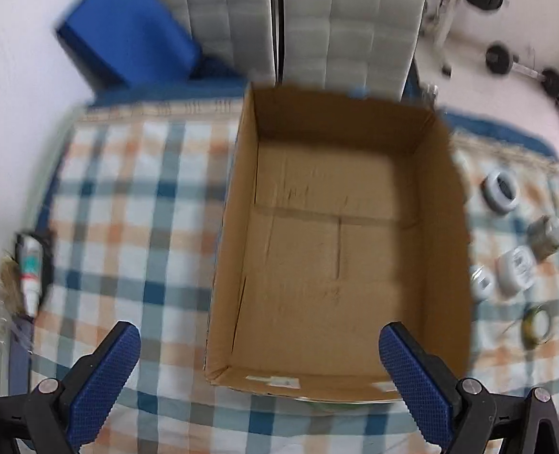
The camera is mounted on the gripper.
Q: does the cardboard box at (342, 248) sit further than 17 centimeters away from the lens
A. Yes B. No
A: A.
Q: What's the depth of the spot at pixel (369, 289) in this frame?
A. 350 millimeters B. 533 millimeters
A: A.
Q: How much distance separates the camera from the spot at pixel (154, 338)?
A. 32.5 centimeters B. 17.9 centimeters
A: A.
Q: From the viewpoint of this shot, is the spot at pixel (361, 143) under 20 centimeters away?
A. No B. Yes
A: A.
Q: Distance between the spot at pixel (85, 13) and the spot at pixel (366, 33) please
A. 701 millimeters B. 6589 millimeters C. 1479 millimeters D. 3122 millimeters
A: A.
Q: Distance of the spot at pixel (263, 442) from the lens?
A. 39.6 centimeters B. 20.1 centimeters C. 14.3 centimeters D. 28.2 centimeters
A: D.
